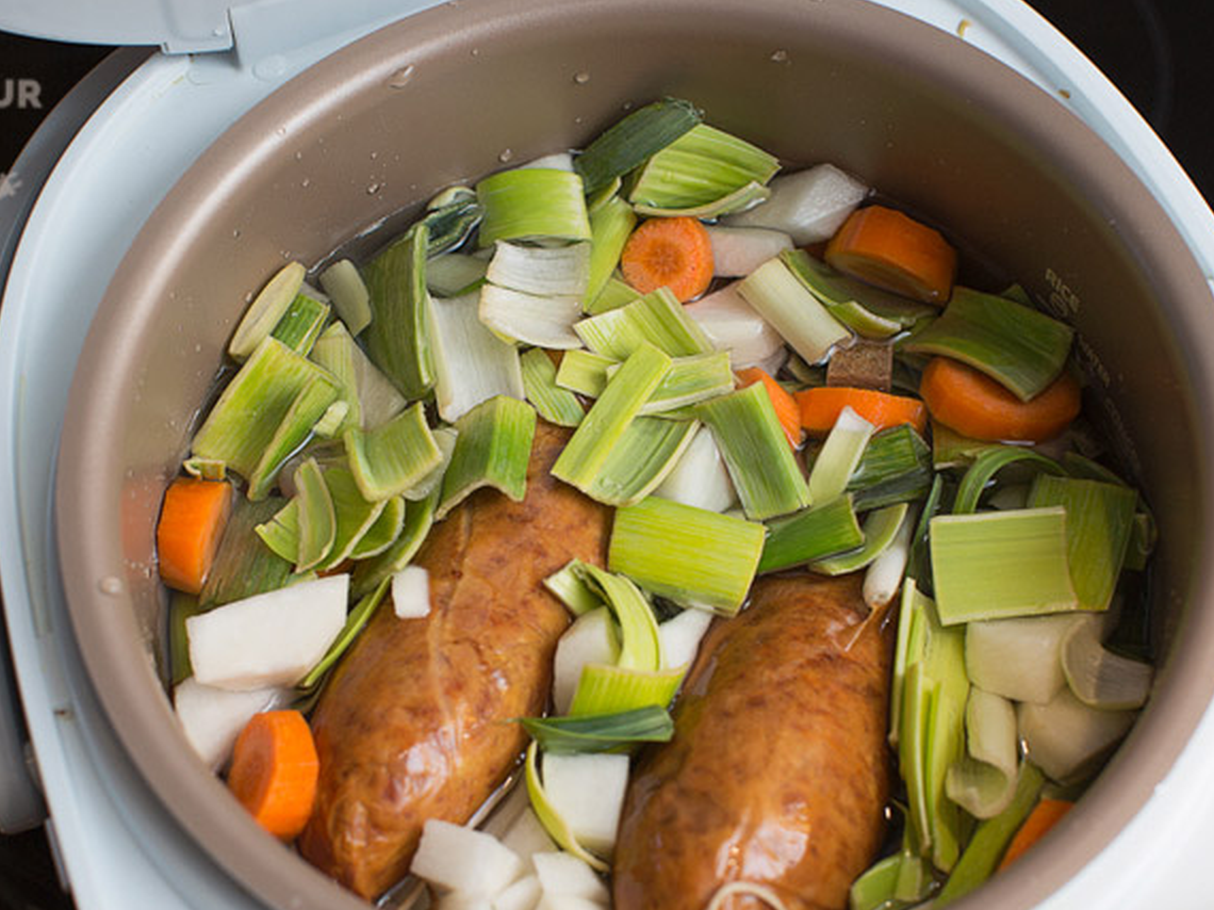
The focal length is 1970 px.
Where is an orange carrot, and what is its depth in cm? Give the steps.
Pixel: (995, 403)
Endpoints: (919, 388), (1076, 416)
Size in pixels = √((1076 − 919)² + (416 − 388)²) = 159 px
Actual size ≈ 3.4 cm
Depth = focal length × actual size / size in pixels = 1970 × 3.4 / 159 = 42.1 cm
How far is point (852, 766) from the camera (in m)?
0.387
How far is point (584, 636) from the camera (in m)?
0.403
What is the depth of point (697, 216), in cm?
44.9
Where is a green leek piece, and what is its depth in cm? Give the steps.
Pixel: (933, 732)
Endpoints: (929, 599), (942, 872)
Size in pixels = √((942 − 929)² + (872 − 599)²) = 273 px
Actual size ≈ 5.4 cm
Depth = focal length × actual size / size in pixels = 1970 × 5.4 / 273 = 39.0 cm
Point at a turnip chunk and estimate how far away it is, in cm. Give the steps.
Pixel: (267, 636)
Endpoints: (190, 665), (346, 604)
Size in pixels = √((346 − 190)² + (665 − 604)²) = 168 px
Actual size ≈ 3.4 cm
Depth = focal length × actual size / size in pixels = 1970 × 3.4 / 168 = 39.9 cm
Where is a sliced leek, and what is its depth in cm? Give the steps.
Pixel: (686, 553)
Endpoints: (612, 531), (752, 572)
Size in pixels = √((752 − 612)² + (572 − 531)²) = 146 px
Actual size ≈ 3.1 cm
Depth = focal length × actual size / size in pixels = 1970 × 3.1 / 146 = 41.8 cm
